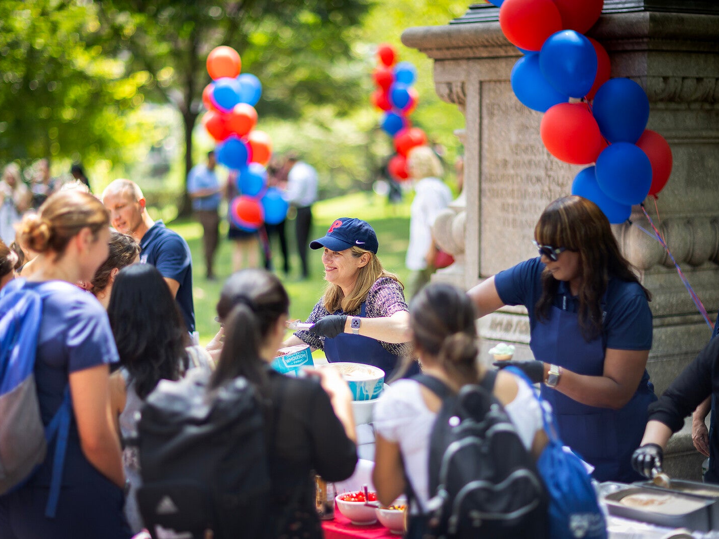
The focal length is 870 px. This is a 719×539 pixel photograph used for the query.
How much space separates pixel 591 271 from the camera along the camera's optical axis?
3381 millimetres

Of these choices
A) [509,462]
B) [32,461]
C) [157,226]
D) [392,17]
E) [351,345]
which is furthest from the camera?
[392,17]

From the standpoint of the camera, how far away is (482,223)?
5912 mm

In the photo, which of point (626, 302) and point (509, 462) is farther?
point (626, 302)

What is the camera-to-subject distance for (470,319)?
7.67 feet

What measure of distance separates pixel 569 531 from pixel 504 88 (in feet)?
12.6

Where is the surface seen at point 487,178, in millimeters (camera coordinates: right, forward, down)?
(855, 5850, -606)

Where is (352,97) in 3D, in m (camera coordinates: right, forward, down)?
(-0.19, 25.05, -4.92)

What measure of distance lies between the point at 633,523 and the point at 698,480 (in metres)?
2.68

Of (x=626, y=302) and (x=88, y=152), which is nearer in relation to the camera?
(x=626, y=302)

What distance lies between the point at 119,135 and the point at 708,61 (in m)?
18.3

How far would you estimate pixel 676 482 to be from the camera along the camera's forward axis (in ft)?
10.1

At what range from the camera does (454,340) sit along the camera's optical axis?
229 centimetres

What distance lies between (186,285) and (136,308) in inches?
80.7

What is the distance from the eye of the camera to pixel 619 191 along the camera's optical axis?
4.40m

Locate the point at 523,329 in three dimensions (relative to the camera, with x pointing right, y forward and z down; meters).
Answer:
(1.05, 5.61, 0.38)

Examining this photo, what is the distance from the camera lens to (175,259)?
4833mm

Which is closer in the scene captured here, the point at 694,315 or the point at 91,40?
the point at 694,315

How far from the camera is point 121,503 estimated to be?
285 centimetres

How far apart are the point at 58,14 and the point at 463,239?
14903mm

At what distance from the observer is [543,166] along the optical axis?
216 inches

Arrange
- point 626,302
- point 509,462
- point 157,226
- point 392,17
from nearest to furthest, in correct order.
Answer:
point 509,462
point 626,302
point 157,226
point 392,17

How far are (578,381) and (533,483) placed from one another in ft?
3.90
